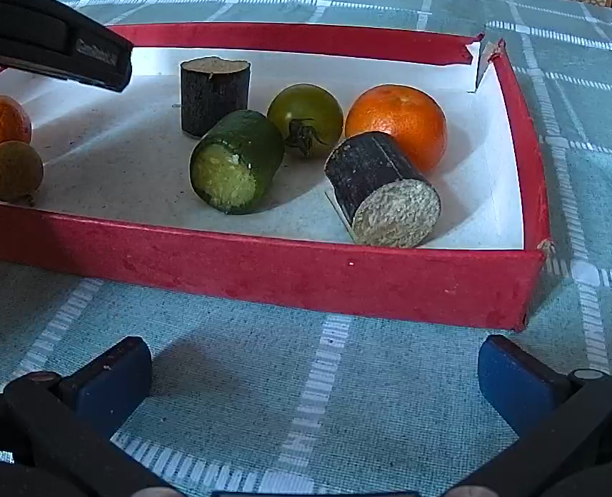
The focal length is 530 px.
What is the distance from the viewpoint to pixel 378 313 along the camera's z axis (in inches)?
6.73

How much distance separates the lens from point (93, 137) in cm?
26.5

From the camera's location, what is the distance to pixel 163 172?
0.787 ft

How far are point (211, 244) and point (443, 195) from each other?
111 millimetres

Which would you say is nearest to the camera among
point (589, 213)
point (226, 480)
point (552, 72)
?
point (226, 480)

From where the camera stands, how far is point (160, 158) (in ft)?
0.814

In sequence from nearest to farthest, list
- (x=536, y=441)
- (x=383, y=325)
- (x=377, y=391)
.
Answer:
1. (x=536, y=441)
2. (x=377, y=391)
3. (x=383, y=325)

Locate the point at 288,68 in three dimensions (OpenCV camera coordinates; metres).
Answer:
(-0.011, -0.108, 0.308)

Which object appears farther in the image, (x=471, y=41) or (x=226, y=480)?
(x=471, y=41)

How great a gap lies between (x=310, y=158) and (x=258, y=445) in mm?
143

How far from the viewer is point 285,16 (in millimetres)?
428

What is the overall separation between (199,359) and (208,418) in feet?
0.073

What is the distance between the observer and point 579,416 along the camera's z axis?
7.5 cm

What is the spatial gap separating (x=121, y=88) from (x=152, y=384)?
104 millimetres

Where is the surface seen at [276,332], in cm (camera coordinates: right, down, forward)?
(-1.0, 2.7, 17.2)

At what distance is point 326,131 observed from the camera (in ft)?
0.756

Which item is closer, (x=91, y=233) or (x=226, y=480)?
(x=226, y=480)

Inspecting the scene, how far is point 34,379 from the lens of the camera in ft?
0.304

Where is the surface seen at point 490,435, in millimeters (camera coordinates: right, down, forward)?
(52, 54, 140)

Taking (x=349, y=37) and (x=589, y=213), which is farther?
(x=349, y=37)

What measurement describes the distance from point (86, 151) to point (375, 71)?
0.557ft

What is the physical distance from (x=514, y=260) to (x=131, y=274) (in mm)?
125

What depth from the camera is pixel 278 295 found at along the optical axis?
0.172 metres
